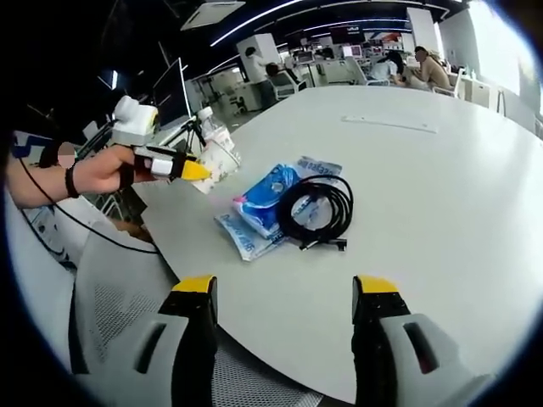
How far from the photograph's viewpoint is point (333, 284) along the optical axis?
0.592 feet

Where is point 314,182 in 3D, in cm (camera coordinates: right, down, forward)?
(5.5, -2.5, 28.2)

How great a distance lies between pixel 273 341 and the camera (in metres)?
0.148

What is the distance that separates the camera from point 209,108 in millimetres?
336

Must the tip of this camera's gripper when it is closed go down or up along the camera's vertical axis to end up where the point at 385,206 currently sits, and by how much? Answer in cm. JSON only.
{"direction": "up", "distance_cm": 4.3}

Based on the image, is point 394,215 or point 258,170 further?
point 258,170

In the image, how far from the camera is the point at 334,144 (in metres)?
0.395

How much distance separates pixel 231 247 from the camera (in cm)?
26.6

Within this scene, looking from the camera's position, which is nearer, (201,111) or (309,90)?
(201,111)

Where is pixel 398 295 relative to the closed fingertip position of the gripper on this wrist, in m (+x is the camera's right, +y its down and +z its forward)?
(0.049, -0.006, -0.061)

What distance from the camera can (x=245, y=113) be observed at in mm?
4097

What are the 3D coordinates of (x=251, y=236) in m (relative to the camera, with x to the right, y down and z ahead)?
(-0.041, 0.057, 0.255)

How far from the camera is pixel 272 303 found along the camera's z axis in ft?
0.601

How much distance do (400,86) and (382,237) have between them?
8.431ft

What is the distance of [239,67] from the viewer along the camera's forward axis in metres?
3.919

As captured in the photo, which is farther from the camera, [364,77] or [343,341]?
[364,77]

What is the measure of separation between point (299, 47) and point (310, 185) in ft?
12.570

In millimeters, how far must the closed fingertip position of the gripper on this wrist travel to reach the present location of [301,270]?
86

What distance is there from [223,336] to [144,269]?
0.695ft

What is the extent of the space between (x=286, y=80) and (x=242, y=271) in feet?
9.810

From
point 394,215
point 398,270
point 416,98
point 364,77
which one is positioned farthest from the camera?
point 364,77

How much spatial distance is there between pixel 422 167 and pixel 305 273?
288 millimetres

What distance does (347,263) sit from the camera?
19.3cm

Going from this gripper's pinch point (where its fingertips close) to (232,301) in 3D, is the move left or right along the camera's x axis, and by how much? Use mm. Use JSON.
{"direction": "left", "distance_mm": 73}

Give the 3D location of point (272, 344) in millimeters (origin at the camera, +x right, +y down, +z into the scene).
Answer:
(-8, 158, 145)

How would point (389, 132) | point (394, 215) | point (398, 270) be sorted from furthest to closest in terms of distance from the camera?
point (389, 132) > point (394, 215) > point (398, 270)

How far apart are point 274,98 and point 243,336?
3.701 metres
